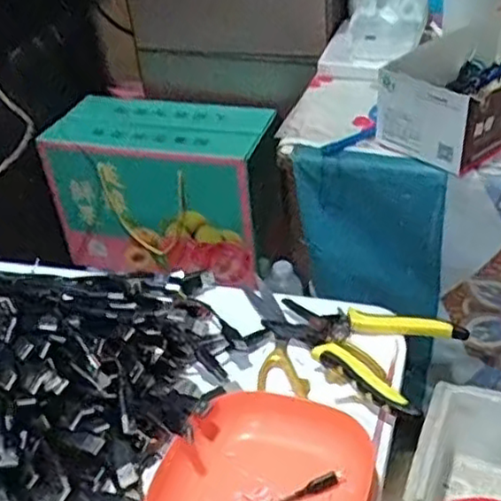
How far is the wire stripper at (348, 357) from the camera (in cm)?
58.2
